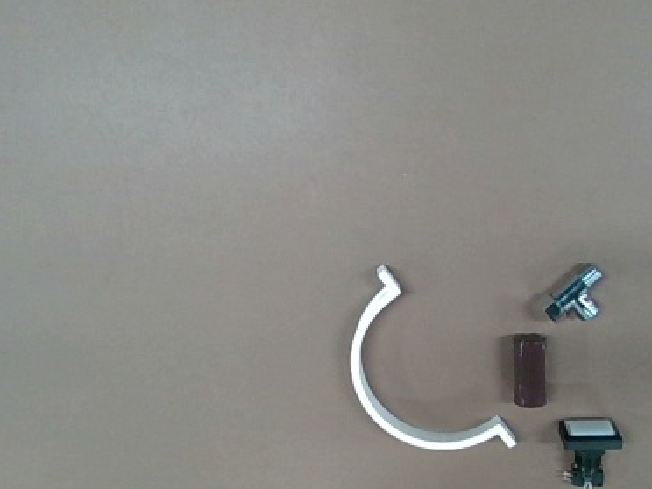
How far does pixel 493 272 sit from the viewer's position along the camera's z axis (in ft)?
1.95

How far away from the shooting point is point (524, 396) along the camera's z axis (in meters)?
0.58

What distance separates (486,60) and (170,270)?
13.30 inches

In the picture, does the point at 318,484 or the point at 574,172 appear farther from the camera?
the point at 318,484

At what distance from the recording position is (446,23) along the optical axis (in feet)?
1.89

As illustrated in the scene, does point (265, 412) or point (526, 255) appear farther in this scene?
point (265, 412)

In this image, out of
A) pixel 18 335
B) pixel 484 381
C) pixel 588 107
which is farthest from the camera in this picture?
pixel 18 335

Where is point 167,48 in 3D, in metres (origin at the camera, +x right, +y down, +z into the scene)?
(-0.137, -0.170, 0.613)

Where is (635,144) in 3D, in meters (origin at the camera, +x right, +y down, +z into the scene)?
(0.265, -0.086, 0.564)

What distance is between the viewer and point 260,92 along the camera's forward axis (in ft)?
1.99

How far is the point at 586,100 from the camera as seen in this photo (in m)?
0.57

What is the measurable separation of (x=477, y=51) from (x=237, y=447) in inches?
16.68

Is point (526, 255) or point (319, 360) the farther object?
point (319, 360)

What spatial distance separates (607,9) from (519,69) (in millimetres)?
86

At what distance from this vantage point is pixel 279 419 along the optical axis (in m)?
0.64

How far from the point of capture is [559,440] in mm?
604

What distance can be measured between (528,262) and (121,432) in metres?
0.42

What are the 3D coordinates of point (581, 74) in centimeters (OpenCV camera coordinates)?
(21.6, -14.4, 56.4)

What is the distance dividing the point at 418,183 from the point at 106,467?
409 mm

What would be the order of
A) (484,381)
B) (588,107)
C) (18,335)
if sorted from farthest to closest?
1. (18,335)
2. (484,381)
3. (588,107)

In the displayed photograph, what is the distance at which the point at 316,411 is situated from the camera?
635 mm

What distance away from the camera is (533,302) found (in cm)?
59.3

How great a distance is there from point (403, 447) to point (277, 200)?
0.844ft
